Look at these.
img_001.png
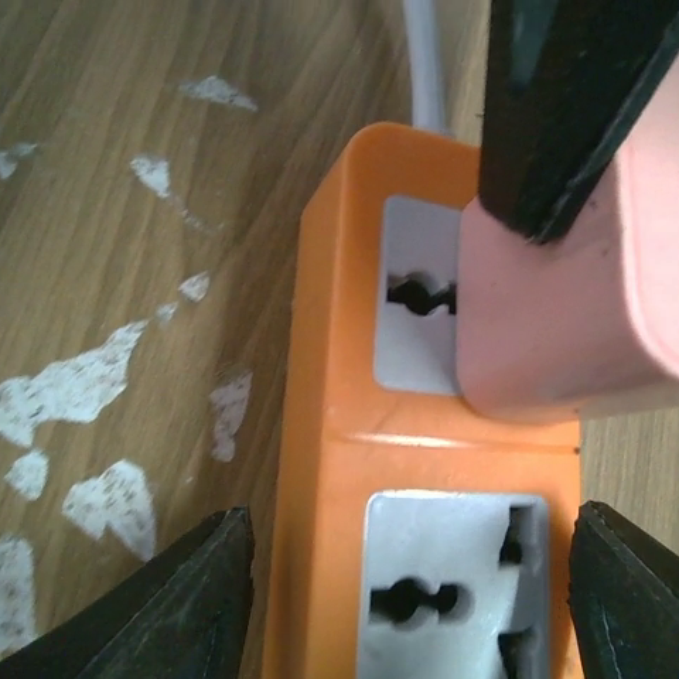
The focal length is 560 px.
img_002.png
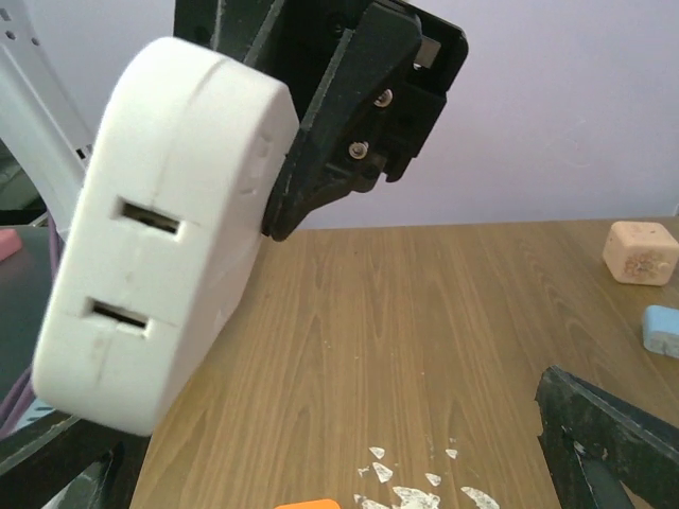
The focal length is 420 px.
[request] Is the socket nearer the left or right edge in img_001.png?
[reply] right
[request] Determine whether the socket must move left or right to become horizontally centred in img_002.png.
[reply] right
